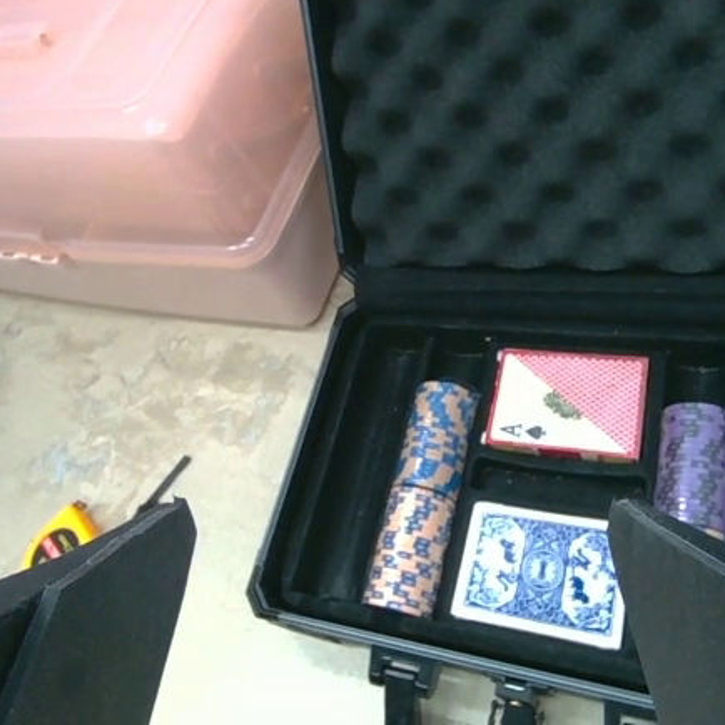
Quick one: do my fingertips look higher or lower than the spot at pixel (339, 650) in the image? The fingertips are higher in the image.
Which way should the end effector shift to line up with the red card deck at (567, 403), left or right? Relative to my fingers, the red card deck at (567, 403) is on my right.
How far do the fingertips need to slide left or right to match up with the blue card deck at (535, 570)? In the left-right direction, the blue card deck at (535, 570) is displaced from the claw by 71 mm right.
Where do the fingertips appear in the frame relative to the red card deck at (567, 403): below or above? The fingertips appear below the red card deck at (567, 403) in the frame.
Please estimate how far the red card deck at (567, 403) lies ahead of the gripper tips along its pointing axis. In the gripper's forward direction, the gap from the tips to the red card deck at (567, 403) measures 212 mm.
